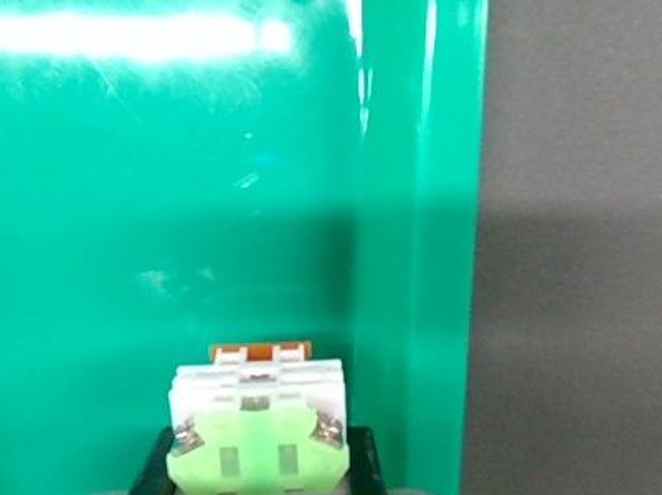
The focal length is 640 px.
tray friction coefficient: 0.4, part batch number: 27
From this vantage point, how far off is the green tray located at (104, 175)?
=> About 16.8 centimeters
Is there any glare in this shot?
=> Yes, a bright white streak of reflected light blows out the top left.
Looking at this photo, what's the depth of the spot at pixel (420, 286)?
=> About 14.8 centimeters
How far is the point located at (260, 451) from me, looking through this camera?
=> About 13.2 centimeters
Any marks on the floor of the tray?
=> Yes, there are faint scratches and a few pale scuffs on it.
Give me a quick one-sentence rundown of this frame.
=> A wrist or gripper camera looks down at a small white and light green plastic part with an orange-brown piece, at the bottom edge of the frame over a shiny green tray, with a dark grey surface to the right.
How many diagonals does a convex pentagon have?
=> A convex pentagon has five diagonals.
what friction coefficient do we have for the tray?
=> 0.4
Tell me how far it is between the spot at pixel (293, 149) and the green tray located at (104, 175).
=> About 5.0 centimeters
